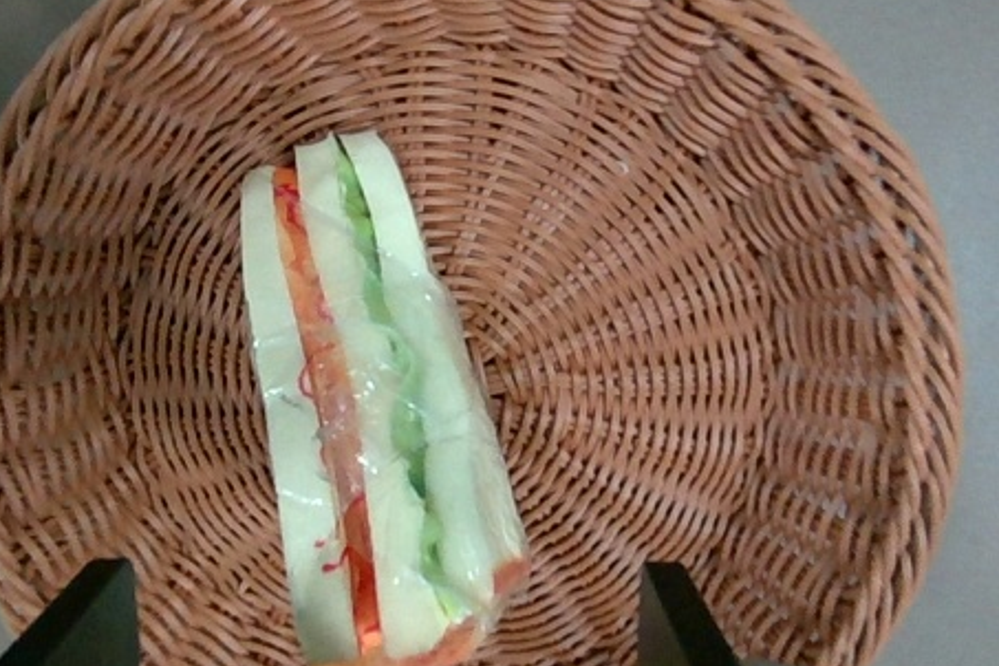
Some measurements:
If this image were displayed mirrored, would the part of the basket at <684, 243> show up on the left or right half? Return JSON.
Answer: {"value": "left"}
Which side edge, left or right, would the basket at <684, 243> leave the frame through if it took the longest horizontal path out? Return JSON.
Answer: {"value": "left"}
